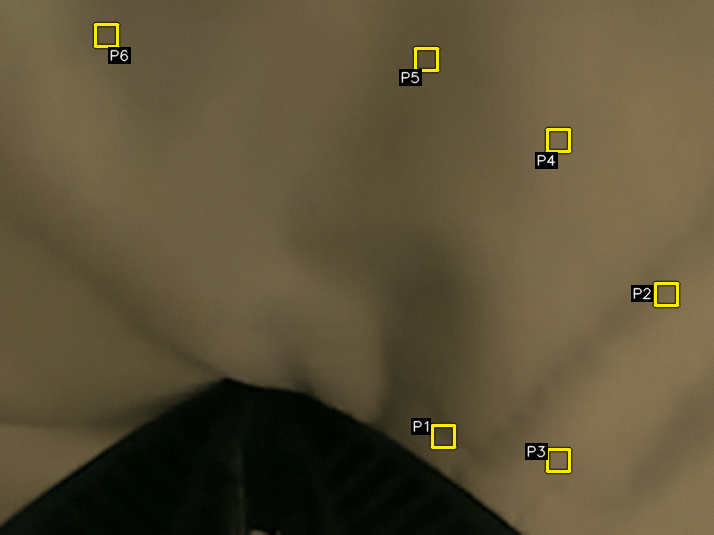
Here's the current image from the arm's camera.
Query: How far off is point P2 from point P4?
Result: approx 21 millimeters
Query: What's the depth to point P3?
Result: 123 millimeters or so.
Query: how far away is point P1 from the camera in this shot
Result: 124 millimeters or so.
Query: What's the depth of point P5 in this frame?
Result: 107 millimeters.
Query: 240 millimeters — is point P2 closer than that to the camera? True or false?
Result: True
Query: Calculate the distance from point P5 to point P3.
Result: 47 millimeters
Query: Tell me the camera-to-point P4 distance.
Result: That's 109 millimeters.
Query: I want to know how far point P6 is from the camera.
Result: Close to 107 millimeters.
